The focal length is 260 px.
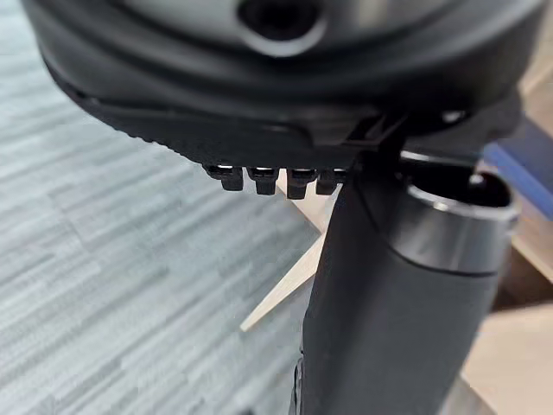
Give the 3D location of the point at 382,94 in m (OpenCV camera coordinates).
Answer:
(0.017, -0.022, 0.045)

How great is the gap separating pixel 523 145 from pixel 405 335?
0.747 metres

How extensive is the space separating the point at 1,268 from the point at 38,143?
0.390 m

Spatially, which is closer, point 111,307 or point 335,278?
point 335,278

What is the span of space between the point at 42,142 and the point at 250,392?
3.155 ft

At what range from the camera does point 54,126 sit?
0.817 m

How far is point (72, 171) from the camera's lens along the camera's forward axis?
2.542 ft

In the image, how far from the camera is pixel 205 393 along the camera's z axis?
2.123 ft

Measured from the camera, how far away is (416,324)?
0.048 meters

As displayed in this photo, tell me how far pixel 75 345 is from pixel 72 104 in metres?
0.774

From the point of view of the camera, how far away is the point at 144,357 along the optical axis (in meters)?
0.642

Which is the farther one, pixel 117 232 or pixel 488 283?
pixel 117 232

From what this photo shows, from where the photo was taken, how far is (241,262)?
0.803 m

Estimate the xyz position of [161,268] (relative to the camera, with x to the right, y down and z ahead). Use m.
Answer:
(-0.361, 0.132, 0.734)

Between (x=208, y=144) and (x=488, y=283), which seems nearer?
(x=488, y=283)

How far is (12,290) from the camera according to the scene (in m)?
0.617

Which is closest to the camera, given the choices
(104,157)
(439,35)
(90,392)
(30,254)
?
(439,35)

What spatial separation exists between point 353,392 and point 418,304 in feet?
0.095

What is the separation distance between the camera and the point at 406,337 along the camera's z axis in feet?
0.163

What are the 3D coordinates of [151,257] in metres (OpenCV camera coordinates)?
(-0.391, 0.101, 0.739)

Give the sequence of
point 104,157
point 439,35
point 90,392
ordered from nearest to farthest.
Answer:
point 439,35 → point 90,392 → point 104,157

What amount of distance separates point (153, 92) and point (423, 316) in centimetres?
6.5

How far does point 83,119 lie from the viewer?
854 mm
